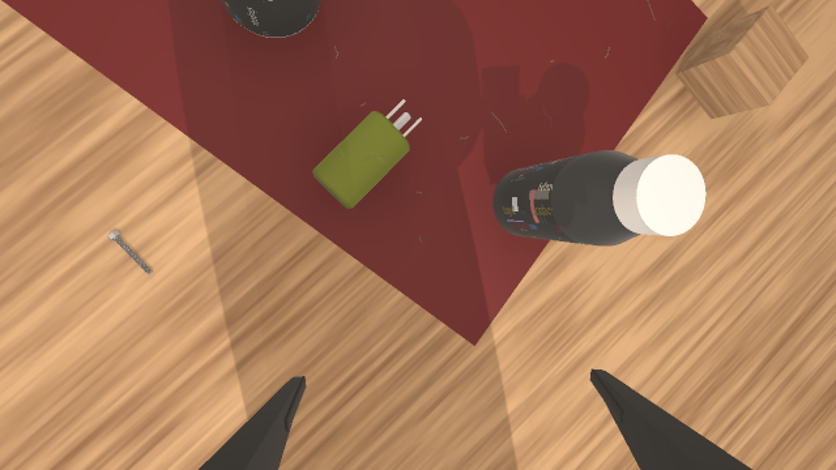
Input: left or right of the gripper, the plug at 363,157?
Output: Hmm, left.
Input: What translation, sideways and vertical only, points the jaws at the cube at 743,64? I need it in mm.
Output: I'd say 185 millimetres to the right and 109 millimetres up.
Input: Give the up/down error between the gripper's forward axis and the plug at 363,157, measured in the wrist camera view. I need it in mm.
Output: Target offset 60 millimetres up.
